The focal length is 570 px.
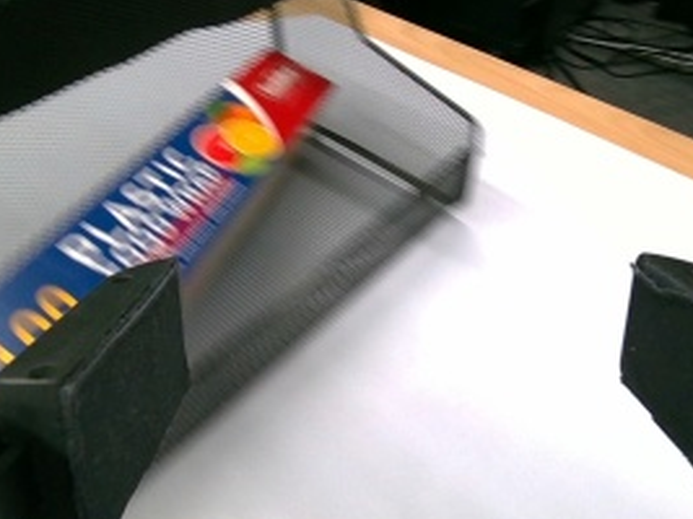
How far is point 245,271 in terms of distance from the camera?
0.357 meters

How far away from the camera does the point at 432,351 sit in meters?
0.311

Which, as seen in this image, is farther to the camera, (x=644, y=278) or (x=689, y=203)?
(x=689, y=203)

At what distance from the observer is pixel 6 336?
0.211 metres

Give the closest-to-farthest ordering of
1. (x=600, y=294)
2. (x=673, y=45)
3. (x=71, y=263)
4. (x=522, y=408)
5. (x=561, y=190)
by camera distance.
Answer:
(x=71, y=263) → (x=522, y=408) → (x=600, y=294) → (x=561, y=190) → (x=673, y=45)

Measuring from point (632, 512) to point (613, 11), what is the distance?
2110 mm

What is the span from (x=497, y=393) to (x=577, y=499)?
6.1cm

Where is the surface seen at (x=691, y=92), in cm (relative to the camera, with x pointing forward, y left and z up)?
(162.4, -101.9, 49.5)

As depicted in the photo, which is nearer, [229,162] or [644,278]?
[644,278]

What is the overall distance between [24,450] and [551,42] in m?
1.969

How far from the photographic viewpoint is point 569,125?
436 millimetres

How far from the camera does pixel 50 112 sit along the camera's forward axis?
479mm

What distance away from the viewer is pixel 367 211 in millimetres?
385

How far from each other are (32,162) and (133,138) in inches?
3.03

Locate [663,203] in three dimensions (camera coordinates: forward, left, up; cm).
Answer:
(37.6, -21.5, 3.8)

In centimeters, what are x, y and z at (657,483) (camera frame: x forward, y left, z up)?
(26.1, -14.5, -10.5)

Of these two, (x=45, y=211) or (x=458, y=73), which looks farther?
(x=458, y=73)

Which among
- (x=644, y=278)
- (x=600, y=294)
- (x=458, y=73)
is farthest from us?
(x=458, y=73)

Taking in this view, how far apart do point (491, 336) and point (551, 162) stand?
0.533 feet

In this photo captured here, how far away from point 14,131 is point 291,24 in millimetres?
252

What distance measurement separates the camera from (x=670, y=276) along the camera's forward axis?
0.084 metres

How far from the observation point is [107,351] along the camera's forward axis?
69 mm

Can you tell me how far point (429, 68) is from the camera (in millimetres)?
505
